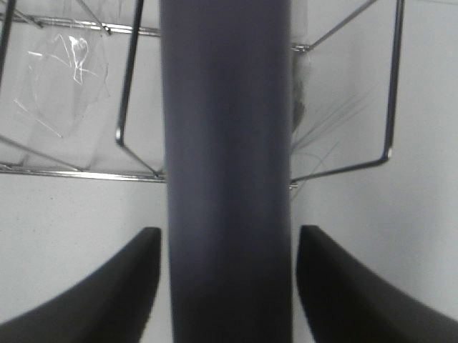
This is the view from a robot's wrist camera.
Question: What movement along the gripper's own three axes takes its tips to the brush handle located at (225, 179) in millimetres?
Answer: left 1 mm; up 31 mm; back 9 mm

